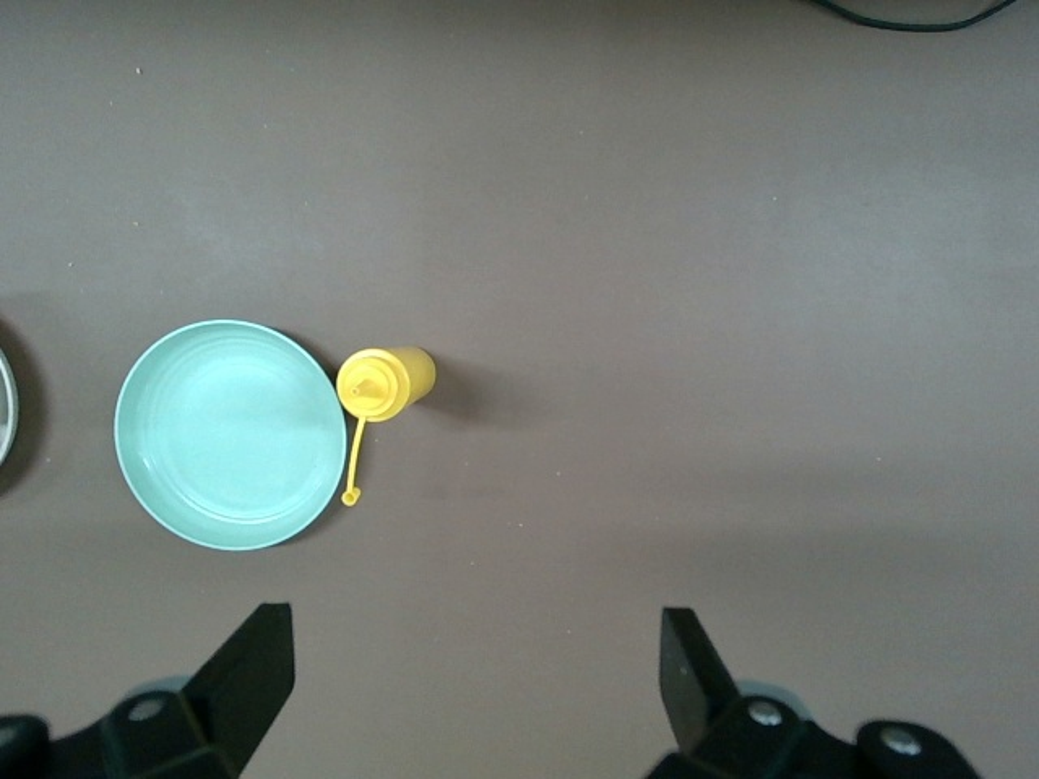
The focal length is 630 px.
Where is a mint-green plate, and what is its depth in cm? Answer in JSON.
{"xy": [229, 414], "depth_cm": 54.8}
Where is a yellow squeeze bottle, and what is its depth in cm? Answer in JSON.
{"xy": [380, 382], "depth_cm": 39.5}
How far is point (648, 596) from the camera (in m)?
0.565
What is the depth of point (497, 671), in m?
0.577
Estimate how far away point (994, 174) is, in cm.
51.9
